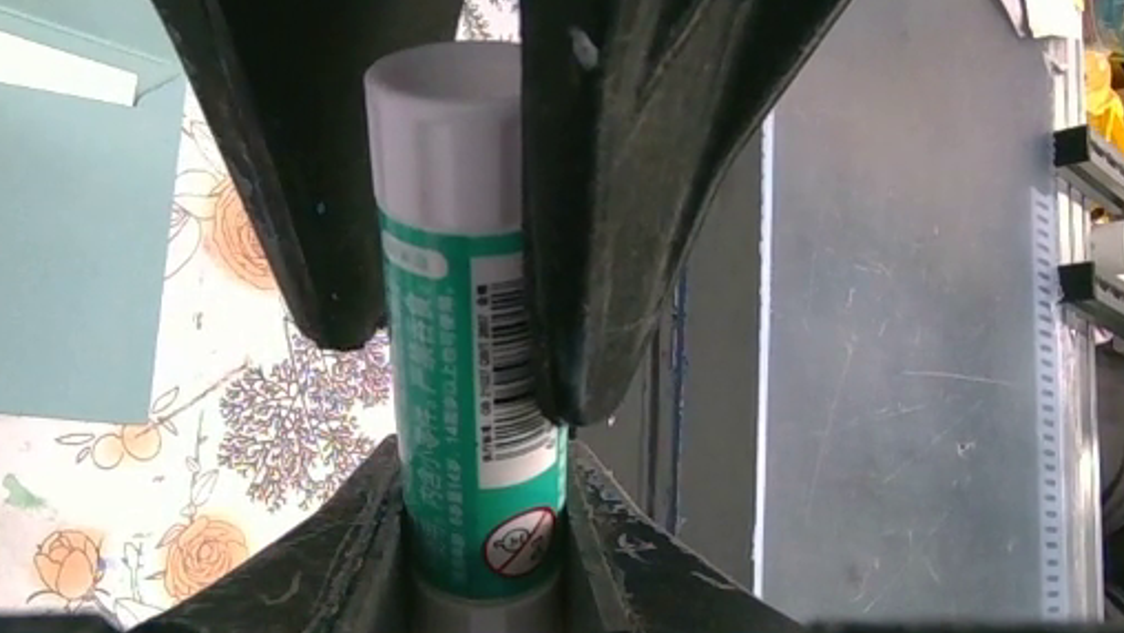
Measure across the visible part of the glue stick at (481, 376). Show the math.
Real size ≈ 1.4 cm
Opposite edges: (395, 384), (532, 372)
Apparent size = √((532 − 395)² + (384 − 372)²) = 138 px
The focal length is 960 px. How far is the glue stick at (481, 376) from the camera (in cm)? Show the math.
Distance = focal length × real size / apparent size = 960 × 1.4 / 138 = 9.7 cm
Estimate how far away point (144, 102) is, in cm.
28.2
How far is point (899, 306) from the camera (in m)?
0.563
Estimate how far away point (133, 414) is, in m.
0.273
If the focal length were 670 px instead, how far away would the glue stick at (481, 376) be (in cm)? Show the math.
Distance = focal length × real size / apparent size = 670 × 1.4 / 138 = 6.8 cm
